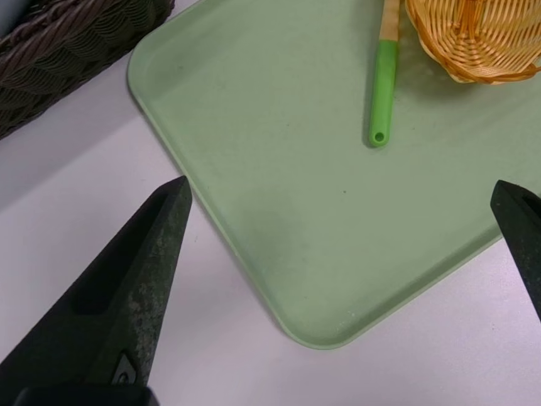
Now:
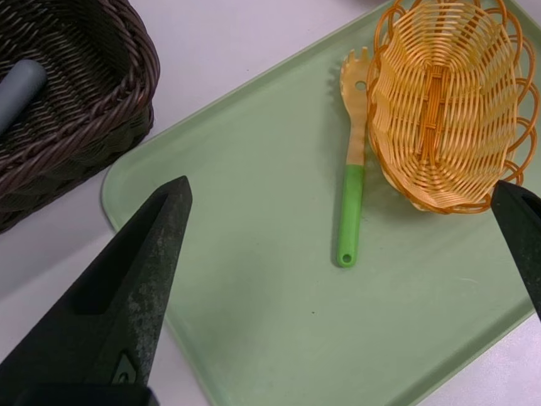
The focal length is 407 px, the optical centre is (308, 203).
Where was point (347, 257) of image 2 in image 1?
[379, 135]
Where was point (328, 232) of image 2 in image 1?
[360, 113]
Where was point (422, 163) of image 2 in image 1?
[461, 37]
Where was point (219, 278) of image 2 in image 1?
[249, 160]
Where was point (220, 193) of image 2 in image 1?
[248, 75]
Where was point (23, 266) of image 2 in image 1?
[57, 152]
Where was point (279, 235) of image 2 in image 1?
[309, 116]
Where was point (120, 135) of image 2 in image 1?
[143, 8]
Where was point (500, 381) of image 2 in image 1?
hidden
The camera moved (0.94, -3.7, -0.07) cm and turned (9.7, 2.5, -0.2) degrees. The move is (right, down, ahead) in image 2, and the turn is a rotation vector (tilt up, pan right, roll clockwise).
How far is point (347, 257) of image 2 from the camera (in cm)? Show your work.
Same point in image 1: (379, 135)
Lens distortion: small
Corrected for the turn = (379, 135) rotated by (-9.7, -2.5, 0.2) degrees = (360, 205)
Disparity in y = 205 - 257 = -52 px
Pixels from centre = 205 - 203 = 2 px
Depth = (focal length * move down - pixels from centre * move ahead) / disparity = (407 * (-3.7) - 2 * (-0.07)) / (-52) = (-1505.9 - (-0.14)) / (-52) = -1505.76 / (-52) = 29.0 cm
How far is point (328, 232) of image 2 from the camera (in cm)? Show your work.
Same point in image 1: (360, 113)
Lens distortion: small
Corrected for the turn = (360, 113) rotated by (-9.7, -2.5, 0.2) degrees = (341, 184)
Disparity in y = 184 - 232 = -48 px
Pixels from centre = 184 - 203 = -19 px
Depth = (focal length * move down - pixels from centre * move ahead) / disparity = (407 * (-3.7) - (-19) * (-0.07)) / (-48) = (-1505.9 - 1.33) / (-48) = -1507.23 / (-48) = 31.4 cm
